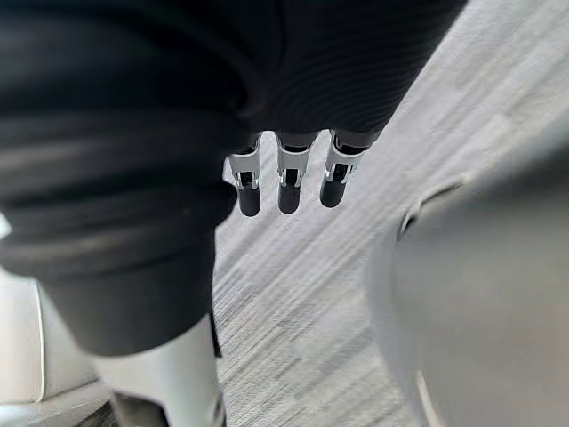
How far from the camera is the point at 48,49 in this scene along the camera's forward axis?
0.119 feet

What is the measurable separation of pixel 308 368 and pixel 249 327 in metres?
0.19

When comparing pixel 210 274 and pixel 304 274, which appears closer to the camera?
pixel 210 274

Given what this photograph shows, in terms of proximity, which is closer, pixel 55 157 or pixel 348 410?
pixel 55 157

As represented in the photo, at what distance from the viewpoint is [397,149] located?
0.56 metres

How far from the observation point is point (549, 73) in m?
0.43

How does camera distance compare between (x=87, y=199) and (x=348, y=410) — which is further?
(x=348, y=410)

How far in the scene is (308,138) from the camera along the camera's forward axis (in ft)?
0.37

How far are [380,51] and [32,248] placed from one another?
78 mm

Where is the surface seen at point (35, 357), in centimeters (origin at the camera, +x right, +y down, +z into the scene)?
(-61.0, 33.3, 67.2)

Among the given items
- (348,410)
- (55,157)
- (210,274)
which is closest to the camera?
(55,157)

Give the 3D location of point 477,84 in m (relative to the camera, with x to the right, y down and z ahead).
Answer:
(0.373, -0.260, 0.489)

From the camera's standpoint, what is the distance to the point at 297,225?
0.68 m

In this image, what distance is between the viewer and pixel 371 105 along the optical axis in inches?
2.90

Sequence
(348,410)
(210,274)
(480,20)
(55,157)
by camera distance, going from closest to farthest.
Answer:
(55,157), (210,274), (480,20), (348,410)

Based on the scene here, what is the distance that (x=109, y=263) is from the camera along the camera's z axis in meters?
0.05

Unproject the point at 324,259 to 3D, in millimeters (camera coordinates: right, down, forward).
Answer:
(115, 81, 642)

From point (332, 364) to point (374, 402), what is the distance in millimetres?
110

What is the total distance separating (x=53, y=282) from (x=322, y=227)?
0.61 metres

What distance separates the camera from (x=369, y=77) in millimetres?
63

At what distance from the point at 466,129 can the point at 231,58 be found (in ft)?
1.96

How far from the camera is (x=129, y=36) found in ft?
0.13

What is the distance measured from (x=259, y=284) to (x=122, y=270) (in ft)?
2.31
